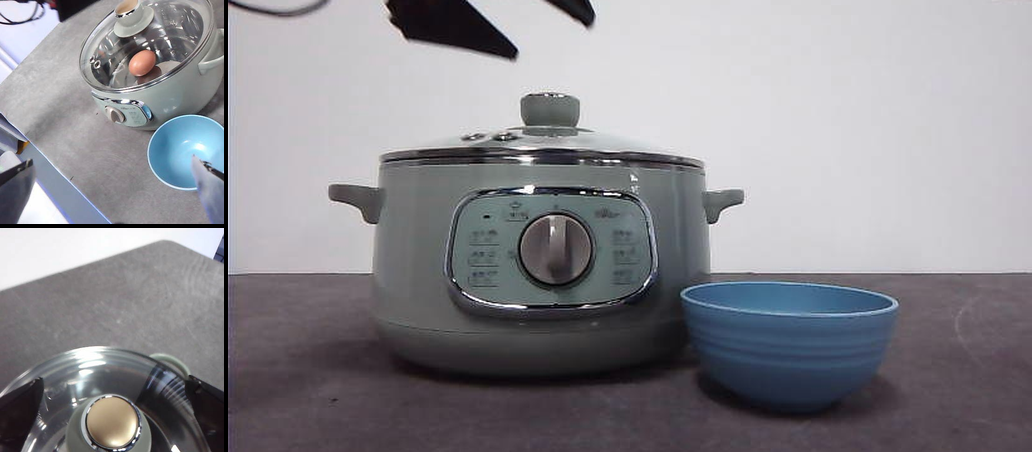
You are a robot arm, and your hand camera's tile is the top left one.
need to line the fingers up with the lid located at (152, 41), which way, left or right?
right
Would the gripper have to move left or right to meet the plate located at (189, 150)?
right
To aim straight at the lid located at (152, 41), how far up or down in the end effector's frame should the gripper travel (centimeters)?
up 5.4 centimetres
Looking at the wrist camera feed, what's the up/down separation between the reddish-brown egg located at (142, 62) and the gripper's pointing line (centimeters)?
up 1.9 centimetres
I'm aiming for the reddish-brown egg located at (142, 62): left or right from here?
right
Project the fingertip-to-lid located at (152, 41) vector onto the approach axis: how long is it (centimeters)?
approximately 39.1 centimetres
Determine if the end effector, advanced 44 centimetres along its pointing direction, would still be short of the steamer located at (162, 97). Yes or no?
no
How far is the plate located at (189, 150) from me, looking through this camera (centimeters)?
approximately 38.1 centimetres
